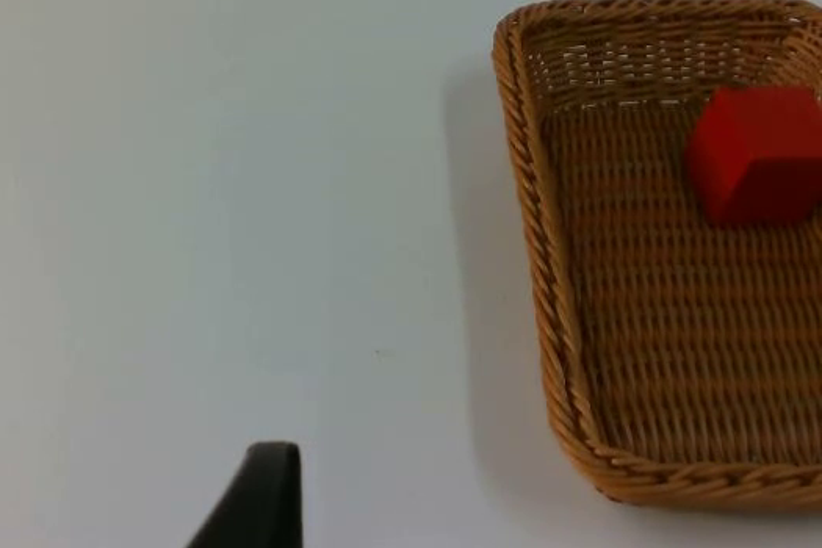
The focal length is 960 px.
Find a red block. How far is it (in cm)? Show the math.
Pixel: (753, 151)
Endpoints: (753, 88), (753, 223)
Size in pixels = 223 - 88 = 135 px
Actual size: about 6.6 cm
Depth = focal length * actual size / size in pixels = 960 * 6.6 / 135 = 46.9 cm
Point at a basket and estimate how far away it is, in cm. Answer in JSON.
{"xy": [681, 326], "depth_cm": 45.3}
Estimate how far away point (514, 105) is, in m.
0.485
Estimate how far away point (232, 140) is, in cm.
57.1
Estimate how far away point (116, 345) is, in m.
0.479
